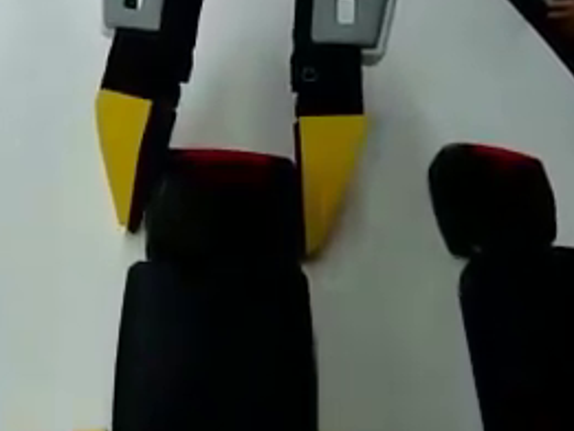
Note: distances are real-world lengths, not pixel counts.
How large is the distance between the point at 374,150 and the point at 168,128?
10.1cm

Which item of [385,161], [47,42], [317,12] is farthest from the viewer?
[47,42]

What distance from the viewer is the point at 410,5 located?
346mm

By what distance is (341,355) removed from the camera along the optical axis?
149 millimetres

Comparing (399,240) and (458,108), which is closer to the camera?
(399,240)

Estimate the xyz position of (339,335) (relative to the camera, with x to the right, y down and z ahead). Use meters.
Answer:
(0.019, 0.040, 0.153)

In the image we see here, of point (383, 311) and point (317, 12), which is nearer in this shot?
point (317, 12)

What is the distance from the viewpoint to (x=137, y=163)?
0.506ft

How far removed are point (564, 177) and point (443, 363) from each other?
0.153m

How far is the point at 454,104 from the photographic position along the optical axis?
0.257 metres

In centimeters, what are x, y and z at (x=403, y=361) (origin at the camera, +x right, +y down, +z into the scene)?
(4.1, 4.9, 15.1)

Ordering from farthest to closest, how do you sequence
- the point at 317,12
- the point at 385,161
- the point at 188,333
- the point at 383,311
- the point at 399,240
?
the point at 385,161, the point at 399,240, the point at 383,311, the point at 317,12, the point at 188,333

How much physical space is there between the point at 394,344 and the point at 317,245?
0.044 m

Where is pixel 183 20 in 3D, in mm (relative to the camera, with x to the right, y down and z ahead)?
(-35, -71, 156)

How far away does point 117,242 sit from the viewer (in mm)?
161

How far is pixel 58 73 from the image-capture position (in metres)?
0.223

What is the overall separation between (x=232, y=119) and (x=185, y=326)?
4.93 inches

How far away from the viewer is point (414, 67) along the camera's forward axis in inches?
10.89

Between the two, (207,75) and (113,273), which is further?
(207,75)

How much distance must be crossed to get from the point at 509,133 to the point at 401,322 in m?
0.154

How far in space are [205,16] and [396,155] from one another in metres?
0.157

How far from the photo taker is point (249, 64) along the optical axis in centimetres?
24.8

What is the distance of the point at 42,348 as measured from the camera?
0.130 metres
